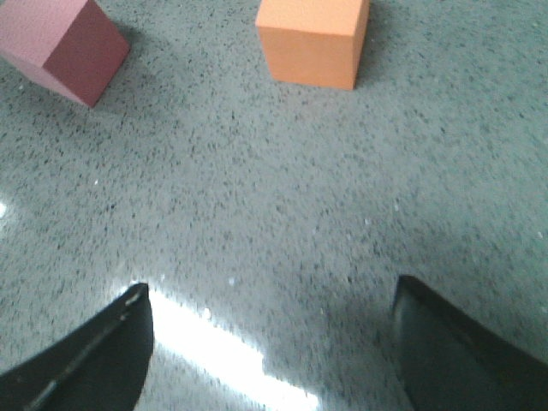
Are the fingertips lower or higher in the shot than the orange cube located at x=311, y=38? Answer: lower
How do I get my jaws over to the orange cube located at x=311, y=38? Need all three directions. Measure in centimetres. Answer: right: 2.0 cm, up: 7.0 cm and forward: 17.1 cm
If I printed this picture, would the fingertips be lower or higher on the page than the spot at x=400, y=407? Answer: higher
